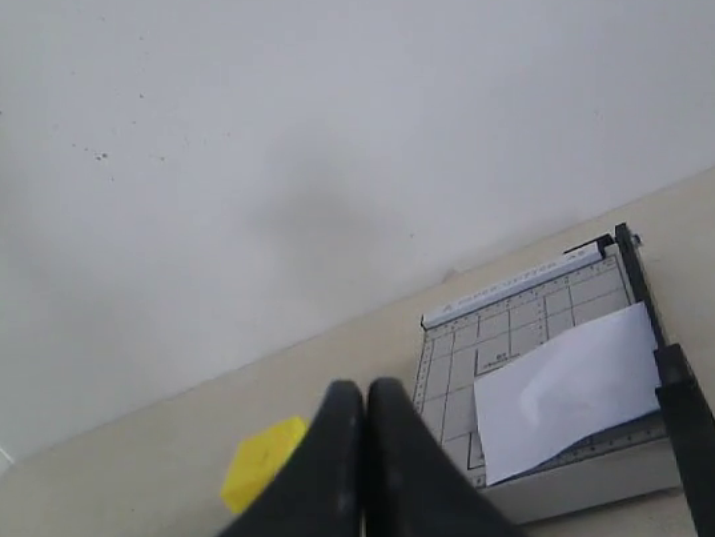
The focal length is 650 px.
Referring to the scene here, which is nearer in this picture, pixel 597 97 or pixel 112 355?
pixel 597 97

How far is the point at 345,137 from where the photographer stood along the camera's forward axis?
676 millimetres

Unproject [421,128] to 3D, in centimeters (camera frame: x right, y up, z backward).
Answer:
(6.4, 14.1, -65.5)

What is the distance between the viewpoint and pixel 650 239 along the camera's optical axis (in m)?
0.585

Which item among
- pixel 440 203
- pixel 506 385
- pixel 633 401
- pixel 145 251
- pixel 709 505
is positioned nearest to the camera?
pixel 709 505

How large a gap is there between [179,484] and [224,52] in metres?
0.448

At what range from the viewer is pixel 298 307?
2.629 feet

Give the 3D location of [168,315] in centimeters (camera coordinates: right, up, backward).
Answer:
(-24.3, -6.0, -85.1)

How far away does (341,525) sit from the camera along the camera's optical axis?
0.242 feet

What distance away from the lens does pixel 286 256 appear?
0.767 metres

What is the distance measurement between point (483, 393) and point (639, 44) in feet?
1.137

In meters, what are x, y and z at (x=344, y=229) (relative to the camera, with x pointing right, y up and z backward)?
(-0.015, 0.043, -0.733)

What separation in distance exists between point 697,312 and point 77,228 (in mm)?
678

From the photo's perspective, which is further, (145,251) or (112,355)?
(112,355)

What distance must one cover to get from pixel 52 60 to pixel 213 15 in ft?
0.636

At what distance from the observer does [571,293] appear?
0.508 m

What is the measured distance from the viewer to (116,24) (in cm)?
66.5

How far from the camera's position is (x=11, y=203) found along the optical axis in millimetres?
809

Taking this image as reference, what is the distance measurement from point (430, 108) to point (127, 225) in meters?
0.393

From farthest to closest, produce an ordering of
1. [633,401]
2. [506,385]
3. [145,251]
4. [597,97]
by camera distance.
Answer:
1. [145,251]
2. [597,97]
3. [506,385]
4. [633,401]

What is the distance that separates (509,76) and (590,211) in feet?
0.535

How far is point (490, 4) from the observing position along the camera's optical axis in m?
0.582
